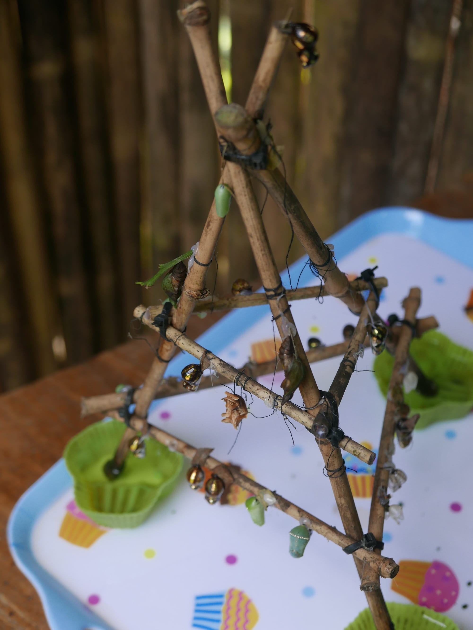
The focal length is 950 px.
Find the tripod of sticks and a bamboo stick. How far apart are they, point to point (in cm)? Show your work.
Tripod of sticks: pixel (276, 295), depth ≈ 45.7 cm
Bamboo stick: pixel (388, 436), depth ≈ 53.2 cm
Offset in the image plane ≈ 10.1 cm
Depth offset = 53.2 - 45.7 = 7.5 cm
Distance = √(offset in the image plane² + depth offset²) = √(10.1² + 7.5²) = 12.6 cm
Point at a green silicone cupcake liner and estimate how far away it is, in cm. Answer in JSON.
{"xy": [131, 481], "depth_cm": 59.9}
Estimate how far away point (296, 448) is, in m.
0.609
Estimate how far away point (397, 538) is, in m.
0.551
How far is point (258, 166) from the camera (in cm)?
42.4
